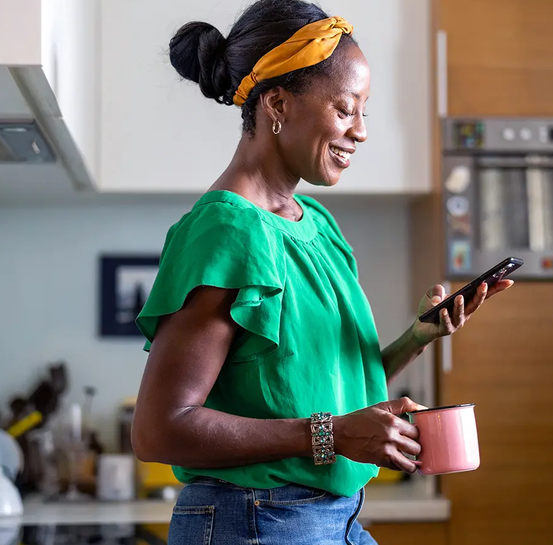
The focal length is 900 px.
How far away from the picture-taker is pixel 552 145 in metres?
2.10

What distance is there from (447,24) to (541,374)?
856 mm

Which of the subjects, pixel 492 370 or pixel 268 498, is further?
pixel 492 370

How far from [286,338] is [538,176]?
1364mm

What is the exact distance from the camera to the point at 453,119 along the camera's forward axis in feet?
6.91

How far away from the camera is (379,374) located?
1.08m

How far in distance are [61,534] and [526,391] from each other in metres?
1.08

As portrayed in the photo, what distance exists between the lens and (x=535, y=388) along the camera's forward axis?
2080mm

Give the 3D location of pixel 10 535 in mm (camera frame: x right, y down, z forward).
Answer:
(-488, 483, 1680)

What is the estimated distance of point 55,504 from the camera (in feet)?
7.20

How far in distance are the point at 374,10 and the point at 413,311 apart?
2.76 ft

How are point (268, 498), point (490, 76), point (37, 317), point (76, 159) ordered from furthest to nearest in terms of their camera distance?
point (37, 317)
point (490, 76)
point (76, 159)
point (268, 498)

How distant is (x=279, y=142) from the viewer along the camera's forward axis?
103 centimetres

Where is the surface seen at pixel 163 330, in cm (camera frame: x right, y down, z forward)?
(-11, 6, 92)

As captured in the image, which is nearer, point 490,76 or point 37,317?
point 490,76

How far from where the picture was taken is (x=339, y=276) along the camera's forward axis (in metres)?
1.08

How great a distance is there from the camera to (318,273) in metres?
1.04

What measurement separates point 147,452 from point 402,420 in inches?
10.2

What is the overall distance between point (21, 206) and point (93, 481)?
0.78 metres

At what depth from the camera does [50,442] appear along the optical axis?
2.33 meters

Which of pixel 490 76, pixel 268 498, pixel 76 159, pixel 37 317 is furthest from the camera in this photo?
pixel 37 317

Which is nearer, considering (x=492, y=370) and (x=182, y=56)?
(x=182, y=56)

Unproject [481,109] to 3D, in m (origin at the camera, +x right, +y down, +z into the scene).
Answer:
(0.49, -0.39, 2.11)
